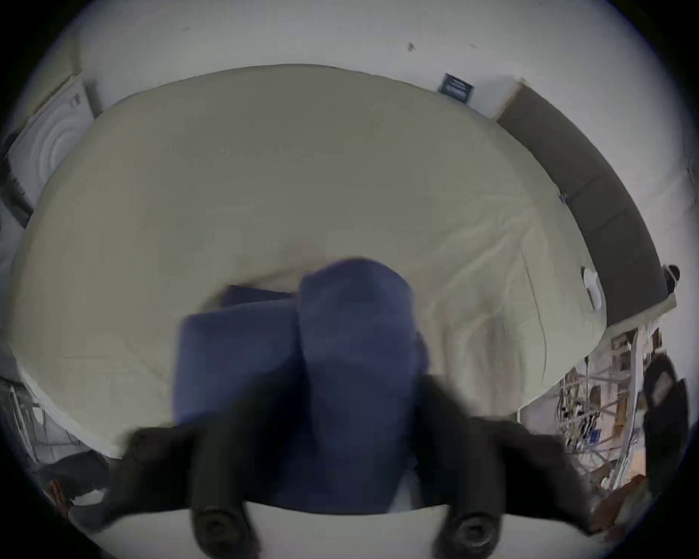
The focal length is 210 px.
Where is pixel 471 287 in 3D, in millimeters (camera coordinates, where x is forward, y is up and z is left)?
(258, -10, -165)

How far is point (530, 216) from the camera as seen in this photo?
38.1 centimetres

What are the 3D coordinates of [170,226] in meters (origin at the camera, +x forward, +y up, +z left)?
(0.197, 0.066, 0.221)

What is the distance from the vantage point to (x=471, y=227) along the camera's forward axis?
11.95 inches

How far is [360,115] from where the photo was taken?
37.8 centimetres

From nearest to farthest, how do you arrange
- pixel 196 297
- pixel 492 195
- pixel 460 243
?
pixel 196 297, pixel 460 243, pixel 492 195

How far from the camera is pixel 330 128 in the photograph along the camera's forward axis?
329mm

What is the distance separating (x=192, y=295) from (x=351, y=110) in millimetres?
478

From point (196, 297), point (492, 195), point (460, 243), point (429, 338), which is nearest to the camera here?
point (196, 297)

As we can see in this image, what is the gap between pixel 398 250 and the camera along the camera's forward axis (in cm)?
24.9

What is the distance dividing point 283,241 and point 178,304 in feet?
0.43

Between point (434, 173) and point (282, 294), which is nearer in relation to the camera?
point (282, 294)

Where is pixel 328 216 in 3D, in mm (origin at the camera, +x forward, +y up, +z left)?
(246, 76, 25)

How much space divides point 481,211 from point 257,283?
1.247 ft

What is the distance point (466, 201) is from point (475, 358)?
0.27m

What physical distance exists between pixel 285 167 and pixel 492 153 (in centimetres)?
60.3

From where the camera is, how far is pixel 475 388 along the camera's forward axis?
21.0cm

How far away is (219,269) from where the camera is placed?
0.634 ft

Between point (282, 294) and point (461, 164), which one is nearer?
point (282, 294)

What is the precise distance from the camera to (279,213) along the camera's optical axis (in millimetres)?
234

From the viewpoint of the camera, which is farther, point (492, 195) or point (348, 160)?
point (492, 195)

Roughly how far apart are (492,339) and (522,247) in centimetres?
22.6

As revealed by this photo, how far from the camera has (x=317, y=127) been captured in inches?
12.75
